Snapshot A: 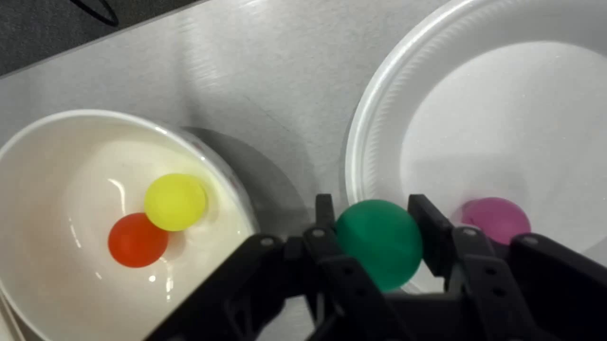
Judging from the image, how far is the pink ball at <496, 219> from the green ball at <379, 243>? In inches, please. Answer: 4.9 inches
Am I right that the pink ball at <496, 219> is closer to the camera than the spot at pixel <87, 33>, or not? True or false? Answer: True
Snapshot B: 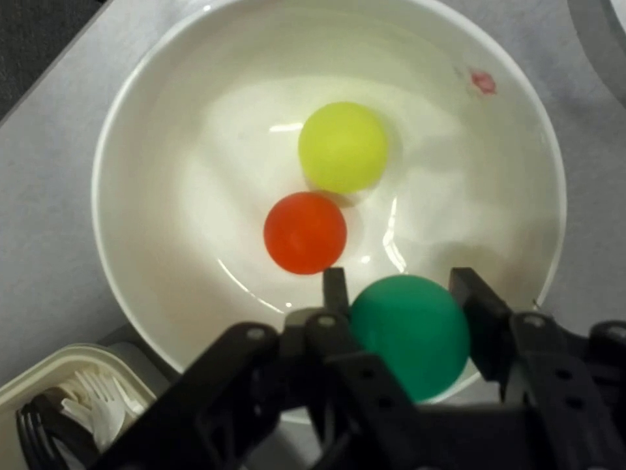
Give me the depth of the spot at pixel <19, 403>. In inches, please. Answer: 11.4 inches
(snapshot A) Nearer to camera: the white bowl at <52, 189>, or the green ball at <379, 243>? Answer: The green ball
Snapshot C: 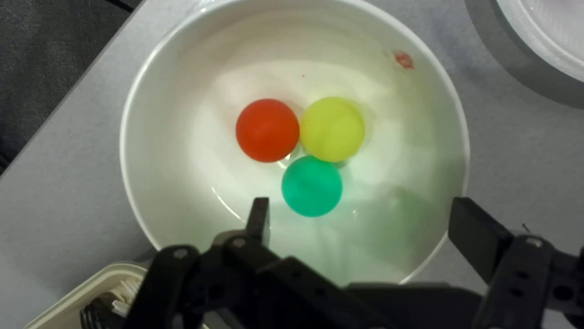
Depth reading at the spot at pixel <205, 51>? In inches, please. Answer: 6.9 inches
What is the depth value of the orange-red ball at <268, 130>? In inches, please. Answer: 8.0 inches
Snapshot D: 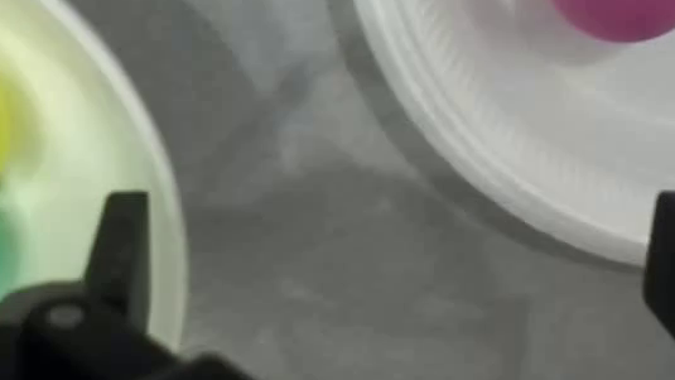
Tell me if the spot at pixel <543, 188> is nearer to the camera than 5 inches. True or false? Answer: False
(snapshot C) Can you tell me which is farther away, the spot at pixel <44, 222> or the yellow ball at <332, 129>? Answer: The spot at pixel <44, 222>
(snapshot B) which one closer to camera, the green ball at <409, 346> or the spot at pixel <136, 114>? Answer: The green ball at <409, 346>
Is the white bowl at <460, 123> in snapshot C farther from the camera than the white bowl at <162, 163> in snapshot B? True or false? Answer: False
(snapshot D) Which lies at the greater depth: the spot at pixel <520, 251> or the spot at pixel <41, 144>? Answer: The spot at pixel <520, 251>
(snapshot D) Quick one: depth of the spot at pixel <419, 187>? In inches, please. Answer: 11.3 inches
